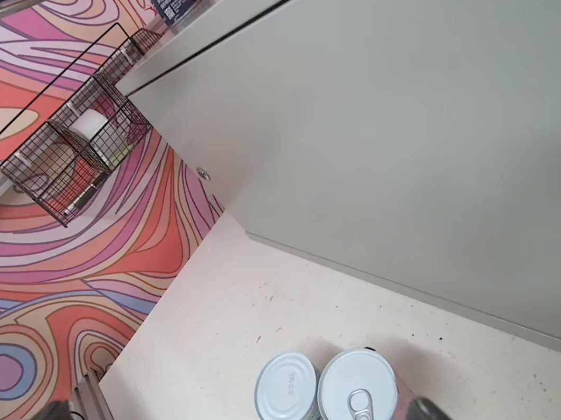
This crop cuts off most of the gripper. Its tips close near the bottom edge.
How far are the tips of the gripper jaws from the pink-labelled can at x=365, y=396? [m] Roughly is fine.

approximately 0.26 metres

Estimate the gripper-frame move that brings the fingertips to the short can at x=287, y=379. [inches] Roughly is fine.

right 2 inches / down 9 inches / forward 8 inches

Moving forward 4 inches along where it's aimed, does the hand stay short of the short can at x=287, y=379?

yes

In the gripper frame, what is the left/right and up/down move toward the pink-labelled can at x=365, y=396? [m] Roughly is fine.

right 0.11 metres / down 0.18 metres

